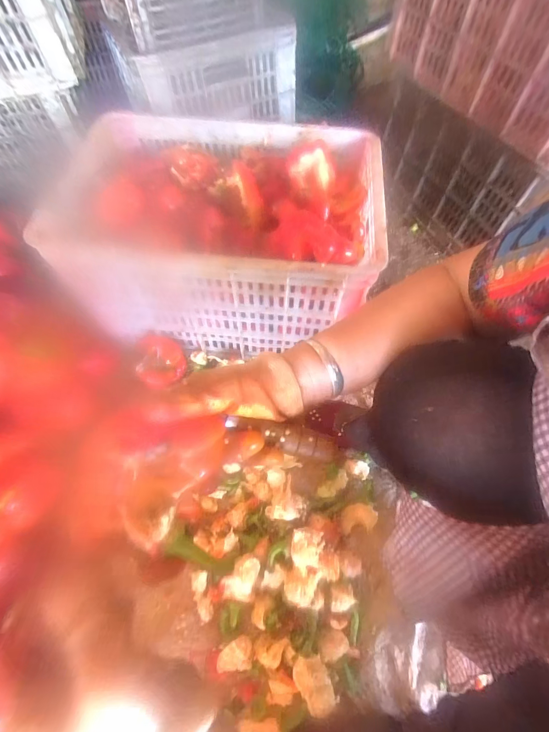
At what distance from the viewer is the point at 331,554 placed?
49.3 cm

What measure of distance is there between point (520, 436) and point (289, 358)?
16.9 cm

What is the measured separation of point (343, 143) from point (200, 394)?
23.10 inches

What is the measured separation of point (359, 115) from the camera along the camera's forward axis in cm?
121.0

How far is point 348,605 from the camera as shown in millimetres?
493

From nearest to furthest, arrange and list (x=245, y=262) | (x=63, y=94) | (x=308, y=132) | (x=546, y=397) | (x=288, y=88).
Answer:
(x=546, y=397)
(x=245, y=262)
(x=308, y=132)
(x=63, y=94)
(x=288, y=88)

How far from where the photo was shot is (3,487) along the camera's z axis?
1.687 ft

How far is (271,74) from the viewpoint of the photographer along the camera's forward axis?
0.78 metres

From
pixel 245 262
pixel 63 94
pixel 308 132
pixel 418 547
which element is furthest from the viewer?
pixel 63 94

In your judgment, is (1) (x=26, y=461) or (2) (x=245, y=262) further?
(1) (x=26, y=461)

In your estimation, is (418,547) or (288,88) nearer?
(418,547)

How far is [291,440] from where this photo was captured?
276mm

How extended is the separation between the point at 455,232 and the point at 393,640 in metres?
0.83

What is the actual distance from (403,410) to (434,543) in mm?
140

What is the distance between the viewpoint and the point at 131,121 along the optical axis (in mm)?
629

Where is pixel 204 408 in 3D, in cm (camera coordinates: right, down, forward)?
(-5.1, 3.1, 24.3)

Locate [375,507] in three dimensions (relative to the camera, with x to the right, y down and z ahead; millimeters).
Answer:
(168, 235, 564)

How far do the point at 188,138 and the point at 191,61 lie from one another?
0.499 ft

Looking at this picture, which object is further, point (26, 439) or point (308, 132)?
point (308, 132)

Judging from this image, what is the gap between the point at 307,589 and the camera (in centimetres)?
48.0

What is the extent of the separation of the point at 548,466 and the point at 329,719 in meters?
0.49

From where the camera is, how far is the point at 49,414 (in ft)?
1.88

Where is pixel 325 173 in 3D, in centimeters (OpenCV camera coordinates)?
(8.2, -31.2, 54.9)
